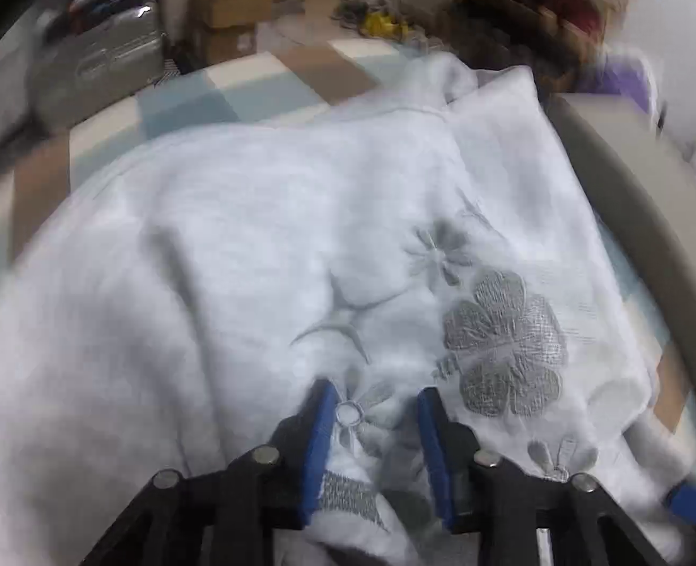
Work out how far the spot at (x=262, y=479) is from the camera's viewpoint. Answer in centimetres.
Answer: Around 6.4 centimetres
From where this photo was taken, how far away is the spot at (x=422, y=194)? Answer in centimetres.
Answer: Around 15.0 centimetres
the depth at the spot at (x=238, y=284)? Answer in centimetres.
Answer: Around 11.6 centimetres
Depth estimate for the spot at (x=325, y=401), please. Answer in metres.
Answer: Around 0.097 metres
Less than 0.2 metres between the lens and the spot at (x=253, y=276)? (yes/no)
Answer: Yes
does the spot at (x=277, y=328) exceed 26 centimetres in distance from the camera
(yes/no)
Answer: No
